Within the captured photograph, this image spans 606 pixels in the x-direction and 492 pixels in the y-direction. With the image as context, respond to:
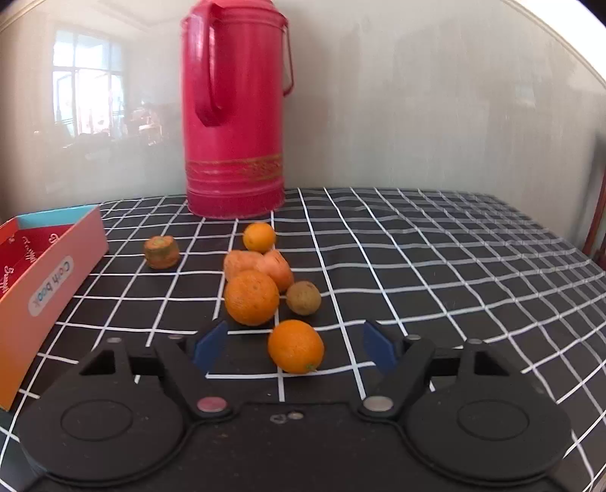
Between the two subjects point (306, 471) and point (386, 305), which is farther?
point (386, 305)

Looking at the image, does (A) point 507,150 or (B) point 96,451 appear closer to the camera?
(B) point 96,451

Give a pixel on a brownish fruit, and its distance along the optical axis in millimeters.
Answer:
[303,297], 191 millimeters

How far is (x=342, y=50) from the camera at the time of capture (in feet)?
1.245

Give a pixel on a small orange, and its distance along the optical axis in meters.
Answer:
[296, 346], 0.145 meters

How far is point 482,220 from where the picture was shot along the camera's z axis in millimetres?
383

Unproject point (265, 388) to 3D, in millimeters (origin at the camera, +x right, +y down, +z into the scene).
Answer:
(-17, 74, 146)

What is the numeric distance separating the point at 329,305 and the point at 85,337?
192 millimetres

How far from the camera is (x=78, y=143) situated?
39.1 cm

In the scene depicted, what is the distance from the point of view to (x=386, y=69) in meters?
0.398

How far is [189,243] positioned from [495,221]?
0.459 metres

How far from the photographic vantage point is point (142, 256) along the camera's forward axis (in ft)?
0.883

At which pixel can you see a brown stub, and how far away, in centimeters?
[162,251], 24.4 centimeters

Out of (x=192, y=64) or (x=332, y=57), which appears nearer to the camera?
(x=192, y=64)

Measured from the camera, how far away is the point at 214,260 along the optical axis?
0.869 ft

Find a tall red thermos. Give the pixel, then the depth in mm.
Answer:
(235, 110), 292 mm

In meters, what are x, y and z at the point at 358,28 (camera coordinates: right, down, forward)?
(0.108, -0.392, 0.359)

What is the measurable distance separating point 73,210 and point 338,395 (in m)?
0.331

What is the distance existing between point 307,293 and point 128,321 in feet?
0.454

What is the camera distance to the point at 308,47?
1.225 ft

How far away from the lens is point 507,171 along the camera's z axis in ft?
1.660
